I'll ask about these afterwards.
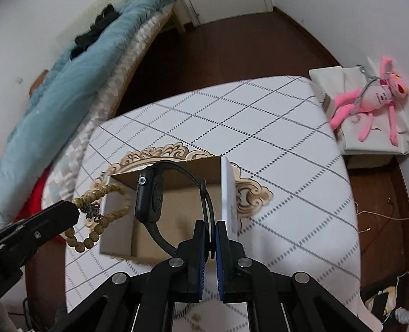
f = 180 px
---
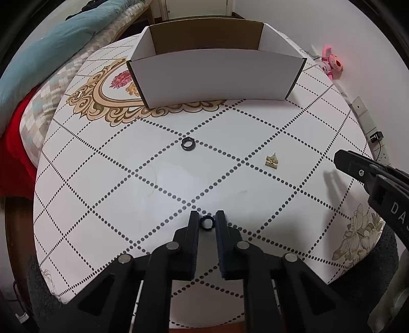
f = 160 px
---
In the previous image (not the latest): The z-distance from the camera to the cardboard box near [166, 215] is 0.271m.
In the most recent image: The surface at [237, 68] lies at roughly 0.124m from the camera.
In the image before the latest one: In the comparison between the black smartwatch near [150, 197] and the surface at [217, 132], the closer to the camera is the black smartwatch near [150, 197].
